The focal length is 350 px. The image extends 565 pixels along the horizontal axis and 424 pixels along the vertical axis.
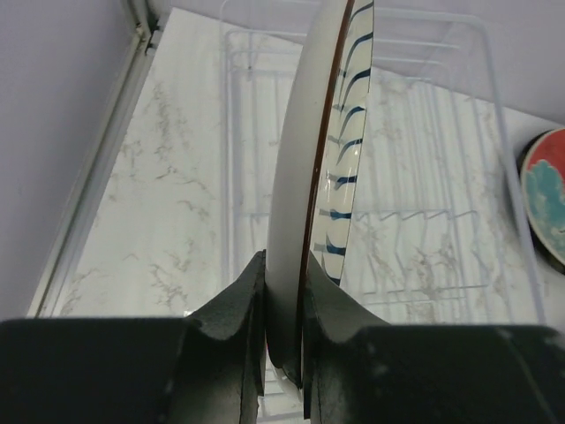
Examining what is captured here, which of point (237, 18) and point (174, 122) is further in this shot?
point (237, 18)

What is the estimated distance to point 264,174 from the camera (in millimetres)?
437

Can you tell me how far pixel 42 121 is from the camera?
346 millimetres

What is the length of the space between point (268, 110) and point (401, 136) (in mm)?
187

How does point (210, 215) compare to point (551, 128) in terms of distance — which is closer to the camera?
point (210, 215)

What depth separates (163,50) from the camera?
17.79 inches

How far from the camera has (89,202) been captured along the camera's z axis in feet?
1.416

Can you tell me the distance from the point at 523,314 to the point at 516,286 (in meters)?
0.037

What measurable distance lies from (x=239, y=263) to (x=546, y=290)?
414 mm

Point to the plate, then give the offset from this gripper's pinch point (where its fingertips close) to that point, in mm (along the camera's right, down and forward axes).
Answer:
(300, 177), offset (5, -29, -53)

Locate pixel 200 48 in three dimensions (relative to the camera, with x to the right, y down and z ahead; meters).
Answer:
(-0.117, -0.221, 0.461)

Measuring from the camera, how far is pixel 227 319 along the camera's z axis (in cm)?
7.6

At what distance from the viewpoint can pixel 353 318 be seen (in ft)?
0.249

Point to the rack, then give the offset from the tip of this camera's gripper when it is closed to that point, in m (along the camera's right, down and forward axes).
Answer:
(424, 230), offset (0.182, 0.004, 0.306)

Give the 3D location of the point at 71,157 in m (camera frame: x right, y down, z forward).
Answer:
(-0.260, -0.067, 0.413)

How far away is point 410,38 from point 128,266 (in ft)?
1.459

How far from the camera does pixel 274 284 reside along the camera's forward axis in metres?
0.104

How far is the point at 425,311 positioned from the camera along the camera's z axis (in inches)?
16.97

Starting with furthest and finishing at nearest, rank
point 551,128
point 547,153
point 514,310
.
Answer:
point 551,128, point 547,153, point 514,310
